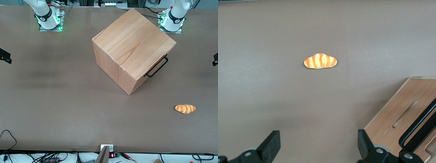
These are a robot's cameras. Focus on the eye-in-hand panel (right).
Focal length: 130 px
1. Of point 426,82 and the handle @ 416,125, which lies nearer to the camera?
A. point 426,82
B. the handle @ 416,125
B
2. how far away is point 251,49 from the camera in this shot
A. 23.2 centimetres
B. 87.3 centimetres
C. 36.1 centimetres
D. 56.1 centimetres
D
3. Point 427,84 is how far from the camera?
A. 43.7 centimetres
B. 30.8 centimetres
A
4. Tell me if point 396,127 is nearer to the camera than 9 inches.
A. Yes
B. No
B
